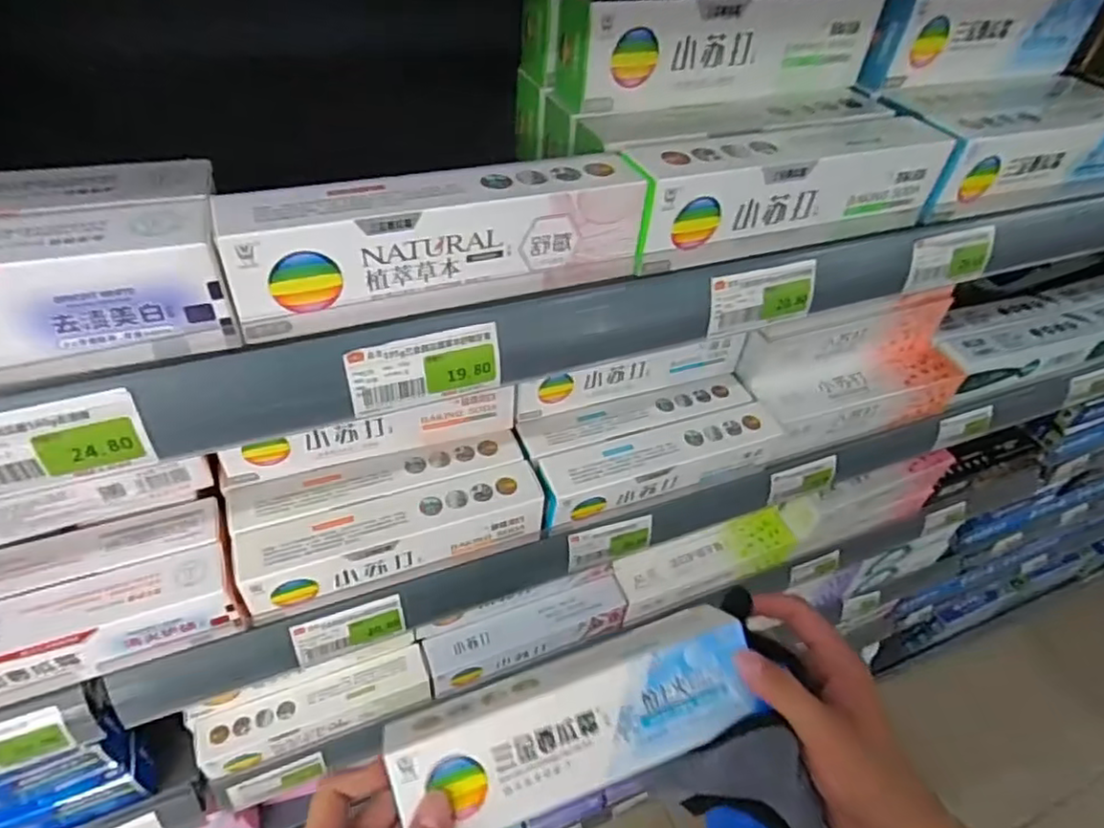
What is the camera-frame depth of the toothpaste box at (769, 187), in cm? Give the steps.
Edges: (643, 208), (946, 164)
Physical size parallel to the image plane ≈ 19.2 cm
Size in pixels = √((946 − 643)² + (208 − 164)²) = 306 px
Focal length ≈ 650 px
Depth = focal length × physical size / size in pixels = 650 × 19.2 / 306 = 40.8 cm
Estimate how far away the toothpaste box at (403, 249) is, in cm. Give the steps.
Edges: (222, 269), (642, 224)
Physical size parallel to the image plane ≈ 21.6 cm
Size in pixels = √((642 − 222)² + (269 − 224)²) = 422 px
Depth = focal length × physical size / size in pixels = 650 × 21.6 / 422 = 33.3 cm
